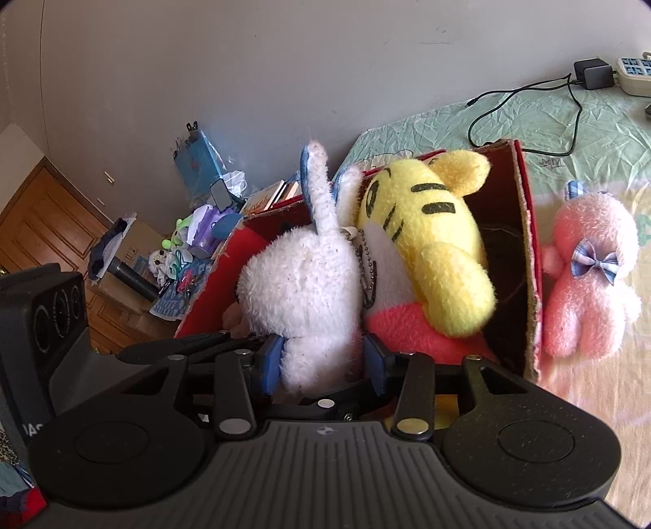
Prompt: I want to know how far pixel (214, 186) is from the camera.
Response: Estimated at 78cm.

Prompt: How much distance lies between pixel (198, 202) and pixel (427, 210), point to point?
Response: Estimated: 94cm.

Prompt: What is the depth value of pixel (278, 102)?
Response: Looks like 65cm.

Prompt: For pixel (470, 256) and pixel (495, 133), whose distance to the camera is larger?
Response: The farther one is pixel (495, 133).

